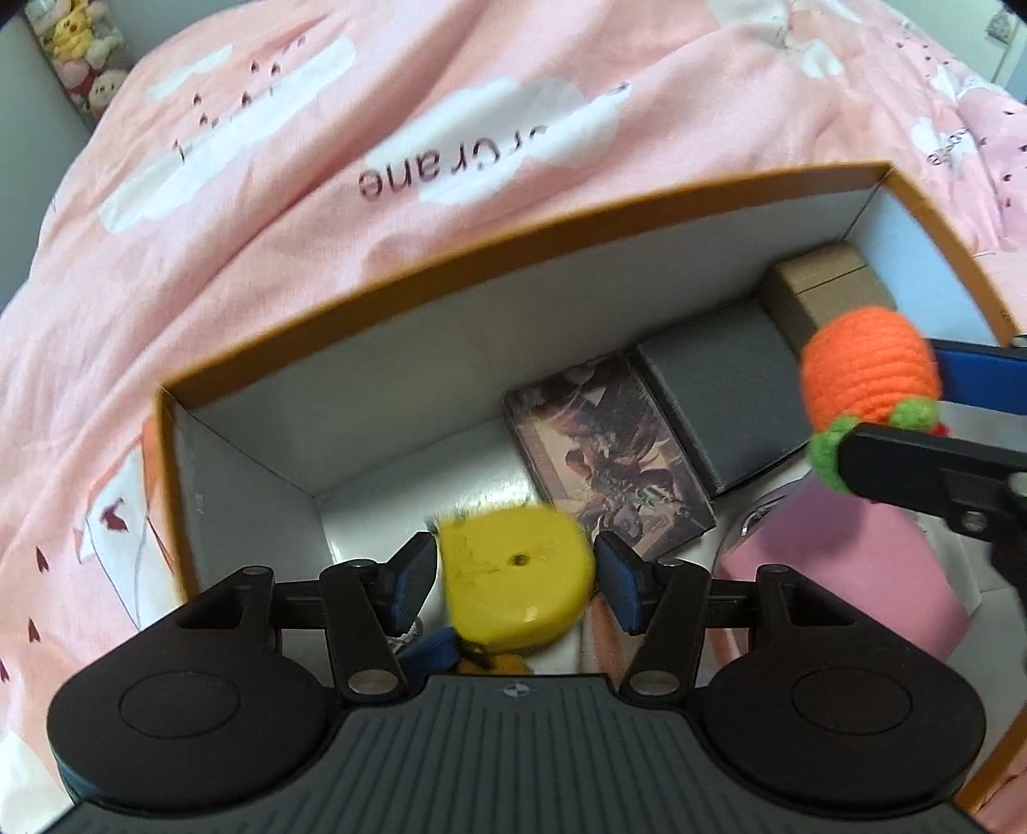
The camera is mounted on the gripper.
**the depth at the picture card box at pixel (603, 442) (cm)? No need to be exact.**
Maybe 19cm.

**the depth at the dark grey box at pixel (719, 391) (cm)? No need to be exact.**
Maybe 19cm.

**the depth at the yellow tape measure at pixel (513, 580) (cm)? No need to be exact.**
Maybe 13cm.

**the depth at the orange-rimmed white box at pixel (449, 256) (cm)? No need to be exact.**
Maybe 11cm.

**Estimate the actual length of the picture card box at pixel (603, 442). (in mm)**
That's around 84mm.

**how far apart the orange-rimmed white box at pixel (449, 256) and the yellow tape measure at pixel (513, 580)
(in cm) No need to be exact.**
approx 9cm

